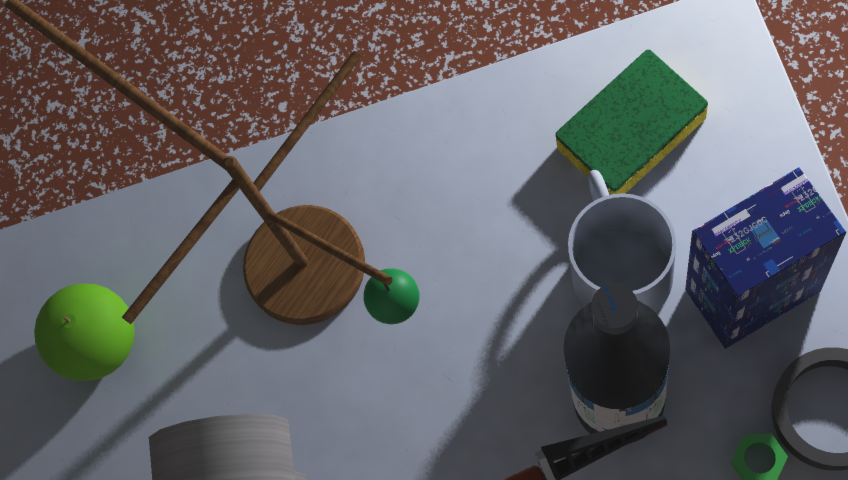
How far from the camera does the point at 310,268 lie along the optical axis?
4.291 feet

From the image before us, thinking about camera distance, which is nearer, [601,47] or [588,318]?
[588,318]

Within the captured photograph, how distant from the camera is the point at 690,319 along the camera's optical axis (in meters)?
1.264

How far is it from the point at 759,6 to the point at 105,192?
1062 mm

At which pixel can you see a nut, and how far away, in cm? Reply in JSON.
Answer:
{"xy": [759, 442], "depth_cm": 120.6}

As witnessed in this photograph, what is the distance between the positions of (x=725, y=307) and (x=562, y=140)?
0.223m

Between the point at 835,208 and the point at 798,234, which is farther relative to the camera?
the point at 835,208

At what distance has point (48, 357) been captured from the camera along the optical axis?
126.4 centimetres

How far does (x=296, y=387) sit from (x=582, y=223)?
285 mm

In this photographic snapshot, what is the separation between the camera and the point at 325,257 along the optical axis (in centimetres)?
130.9

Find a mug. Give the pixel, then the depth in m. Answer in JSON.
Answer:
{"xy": [622, 246], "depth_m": 1.287}

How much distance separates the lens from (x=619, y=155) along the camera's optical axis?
1280 mm

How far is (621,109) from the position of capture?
4.239 ft

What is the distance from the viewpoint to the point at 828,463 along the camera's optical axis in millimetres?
1190

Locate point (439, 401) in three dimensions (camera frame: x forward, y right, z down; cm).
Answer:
(127.1, 1.3, 13.7)

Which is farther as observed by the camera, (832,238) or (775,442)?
(775,442)

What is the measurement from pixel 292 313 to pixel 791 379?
42.3 centimetres

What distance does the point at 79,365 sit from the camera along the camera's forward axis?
125.9 centimetres

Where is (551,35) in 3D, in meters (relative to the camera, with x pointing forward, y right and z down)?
(2.348, 0.200, -0.320)
